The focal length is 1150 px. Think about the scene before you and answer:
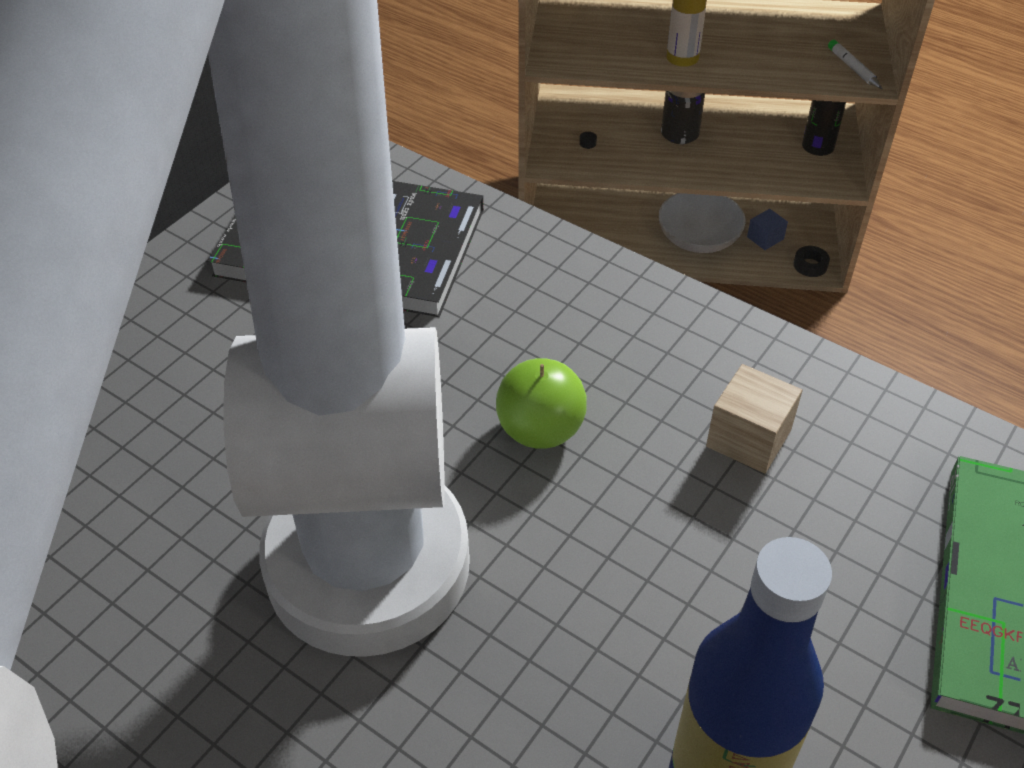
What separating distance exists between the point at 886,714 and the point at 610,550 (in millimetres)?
191

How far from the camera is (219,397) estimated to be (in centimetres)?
83.0

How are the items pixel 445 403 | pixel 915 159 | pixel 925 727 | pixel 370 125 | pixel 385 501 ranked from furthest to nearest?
pixel 915 159 > pixel 445 403 > pixel 925 727 > pixel 385 501 > pixel 370 125

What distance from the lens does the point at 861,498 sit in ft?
2.523

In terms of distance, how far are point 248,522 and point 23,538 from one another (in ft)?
1.524

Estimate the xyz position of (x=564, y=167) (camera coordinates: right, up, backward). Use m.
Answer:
(0.083, 0.341, -1.814)

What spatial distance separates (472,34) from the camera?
2.412m

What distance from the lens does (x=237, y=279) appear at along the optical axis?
35.79 inches

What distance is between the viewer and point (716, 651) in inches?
20.48

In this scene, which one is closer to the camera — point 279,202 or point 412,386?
point 279,202

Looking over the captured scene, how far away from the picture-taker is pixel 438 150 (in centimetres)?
215.6

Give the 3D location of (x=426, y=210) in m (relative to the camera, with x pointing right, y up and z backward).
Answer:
(-0.070, 0.141, -0.938)

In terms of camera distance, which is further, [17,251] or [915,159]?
[915,159]

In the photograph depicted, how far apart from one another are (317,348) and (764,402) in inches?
13.32

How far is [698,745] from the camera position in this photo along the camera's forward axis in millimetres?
556

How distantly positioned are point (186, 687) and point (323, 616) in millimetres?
94

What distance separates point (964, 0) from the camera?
8.162ft
